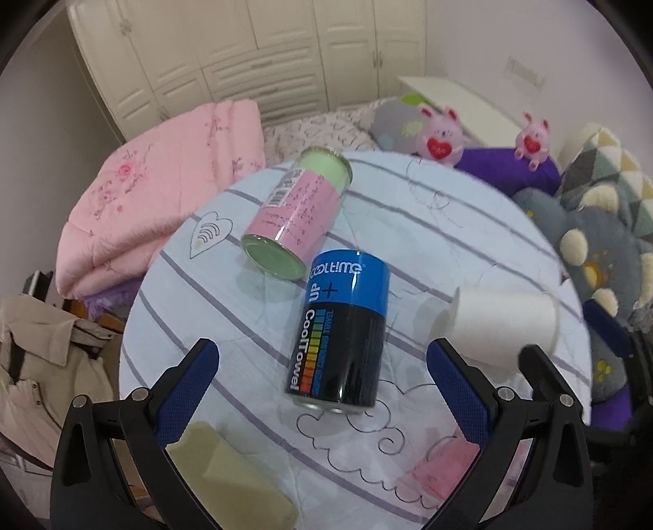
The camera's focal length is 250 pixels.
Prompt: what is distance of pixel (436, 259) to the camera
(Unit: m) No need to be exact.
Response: Pixel (436, 259) appears at a camera distance of 0.24 m.

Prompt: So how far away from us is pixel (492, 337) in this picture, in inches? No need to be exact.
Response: Relative to the camera, pixel (492, 337) sits at a depth of 6 in.

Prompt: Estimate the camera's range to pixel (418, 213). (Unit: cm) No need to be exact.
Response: In this image, the depth of pixel (418, 213) is roughly 27 cm.

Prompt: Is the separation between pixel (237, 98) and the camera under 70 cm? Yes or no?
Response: no

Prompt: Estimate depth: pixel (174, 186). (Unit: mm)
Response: Relative to the camera, pixel (174, 186) sits at a depth of 671 mm.

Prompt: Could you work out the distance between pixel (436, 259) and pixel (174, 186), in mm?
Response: A straight line from pixel (436, 259) to pixel (174, 186) would be 770 mm long.

